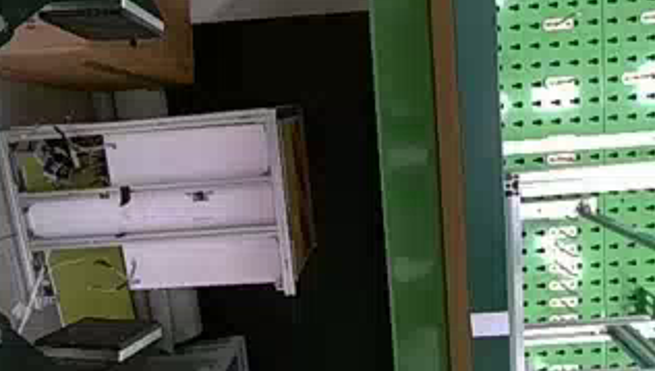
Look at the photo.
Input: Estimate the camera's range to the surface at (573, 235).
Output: Approximately 1168 millimetres.
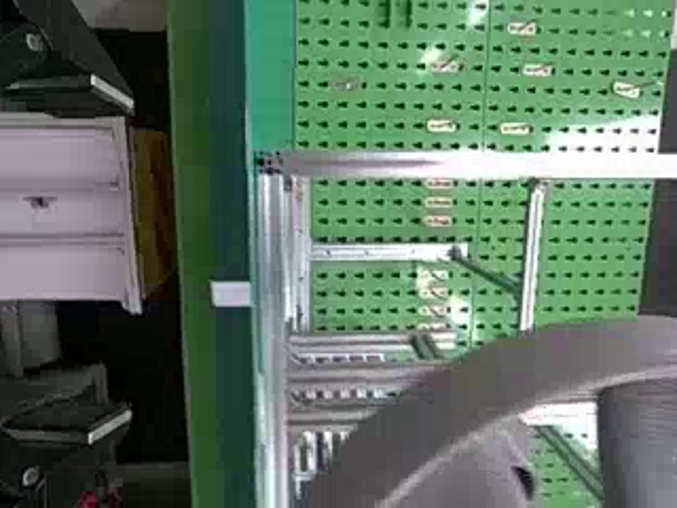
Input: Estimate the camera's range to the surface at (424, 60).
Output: Approximately 1180 millimetres.
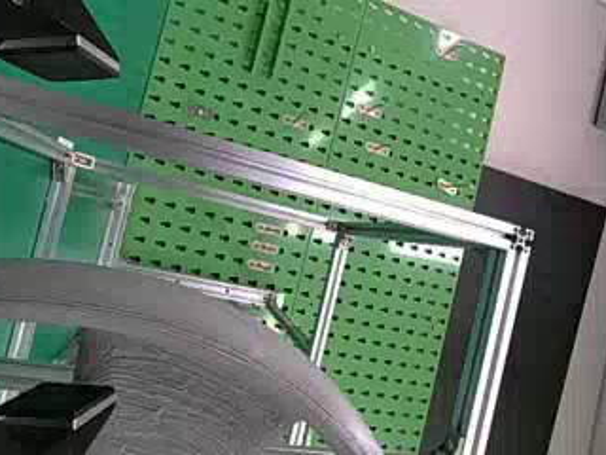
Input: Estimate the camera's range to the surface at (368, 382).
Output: Approximately 1193 millimetres.
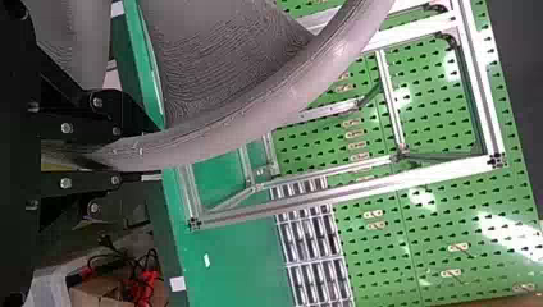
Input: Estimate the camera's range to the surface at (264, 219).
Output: Approximately 926 millimetres.
